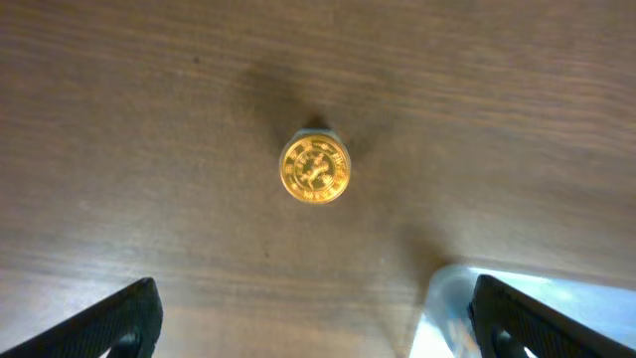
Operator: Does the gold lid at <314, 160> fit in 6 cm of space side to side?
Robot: yes
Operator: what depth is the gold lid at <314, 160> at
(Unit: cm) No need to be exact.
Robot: 18 cm
